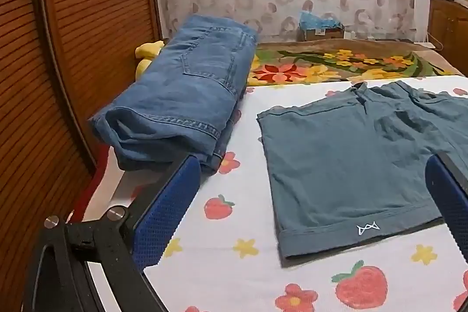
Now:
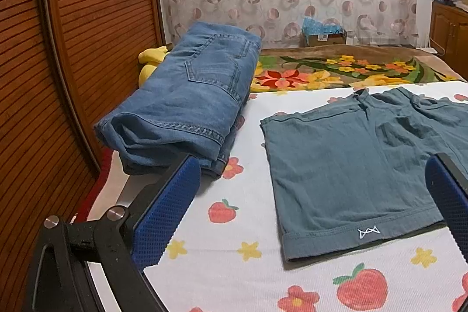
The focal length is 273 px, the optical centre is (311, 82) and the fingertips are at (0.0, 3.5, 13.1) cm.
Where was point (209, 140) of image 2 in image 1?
[204, 135]
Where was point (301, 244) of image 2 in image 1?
[298, 241]
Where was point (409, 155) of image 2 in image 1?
[408, 150]
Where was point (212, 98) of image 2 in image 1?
[208, 91]
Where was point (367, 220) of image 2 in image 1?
[365, 216]
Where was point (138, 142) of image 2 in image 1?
[133, 137]
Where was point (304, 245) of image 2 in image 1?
[301, 242]
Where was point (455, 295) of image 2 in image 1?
[455, 293]
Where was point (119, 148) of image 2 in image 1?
[114, 143]
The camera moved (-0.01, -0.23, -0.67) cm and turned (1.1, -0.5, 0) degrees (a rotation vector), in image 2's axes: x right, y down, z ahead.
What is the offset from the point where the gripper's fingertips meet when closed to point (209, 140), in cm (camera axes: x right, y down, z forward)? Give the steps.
Same point in image 1: (204, 135)
Lens distortion: small
Without the rotation = (204, 135) rotated by (-1.1, 0.5, 0) degrees = (206, 140)
Disparity in x = 206 − 209 = -3 px, too small to triangulate
Depth by eye ≈ 29.5 cm
Right of the camera ≈ -11.8 cm
Down from the camera ≈ 6.8 cm
Offset = (right, down, depth) − fingertips = (-11.8, 6.8, 29.5) − (0.0, 3.5, 13.1) = (-11.8, 3.3, 16.4) cm
Between the fingers? no
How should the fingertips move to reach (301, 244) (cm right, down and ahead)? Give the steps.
Same point in image 1: (298, 241)
Lens distortion: too large to triangulate
Depth by eye ≈ 22.4 cm
Right of the camera ≈ -0.9 cm
Down from the camera ≈ 15.3 cm
Offset = (right, down, depth) − fingertips = (-0.9, 15.3, 22.4) − (0.0, 3.5, 13.1) = (-0.9, 11.8, 9.3) cm
Between the fingers? no
